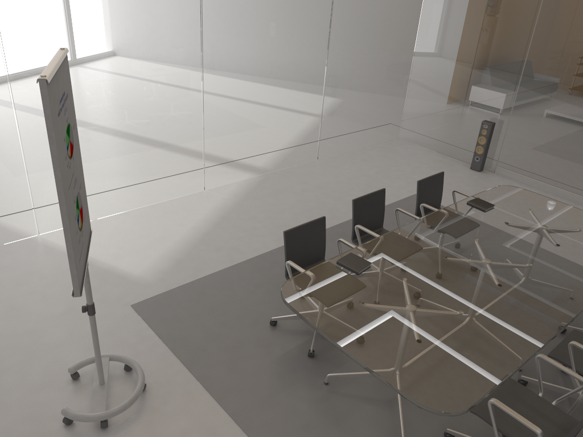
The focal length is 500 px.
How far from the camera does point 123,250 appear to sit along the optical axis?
187 inches

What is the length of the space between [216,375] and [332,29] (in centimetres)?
464

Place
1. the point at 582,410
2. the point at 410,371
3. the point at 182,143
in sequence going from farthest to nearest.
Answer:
the point at 182,143
the point at 582,410
the point at 410,371

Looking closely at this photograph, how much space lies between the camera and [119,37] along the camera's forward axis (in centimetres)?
465

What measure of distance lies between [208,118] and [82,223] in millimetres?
3163

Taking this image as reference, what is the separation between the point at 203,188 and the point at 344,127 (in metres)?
2.41

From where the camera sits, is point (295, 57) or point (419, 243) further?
point (295, 57)

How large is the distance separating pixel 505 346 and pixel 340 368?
119 centimetres

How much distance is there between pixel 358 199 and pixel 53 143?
2640mm

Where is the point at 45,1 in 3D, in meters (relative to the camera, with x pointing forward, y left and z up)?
(4.14, 2.02, 1.78)

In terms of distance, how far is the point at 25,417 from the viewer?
3.05m

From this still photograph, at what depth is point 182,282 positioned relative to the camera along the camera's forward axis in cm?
437

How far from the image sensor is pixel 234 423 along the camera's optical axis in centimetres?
312

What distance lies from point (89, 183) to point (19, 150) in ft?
2.39

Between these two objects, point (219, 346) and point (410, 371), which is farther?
point (219, 346)

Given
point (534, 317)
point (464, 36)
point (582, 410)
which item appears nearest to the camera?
point (534, 317)

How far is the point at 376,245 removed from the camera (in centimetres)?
372

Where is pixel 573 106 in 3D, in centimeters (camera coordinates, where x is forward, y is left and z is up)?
(616, -344, 136)

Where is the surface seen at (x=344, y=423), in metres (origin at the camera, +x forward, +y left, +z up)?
(3.17, -0.33, -1.29)

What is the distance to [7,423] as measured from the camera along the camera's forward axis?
9.88 ft

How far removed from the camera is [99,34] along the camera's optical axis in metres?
4.52

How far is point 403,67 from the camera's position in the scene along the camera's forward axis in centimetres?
763

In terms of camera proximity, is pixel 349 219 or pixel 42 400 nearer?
pixel 42 400
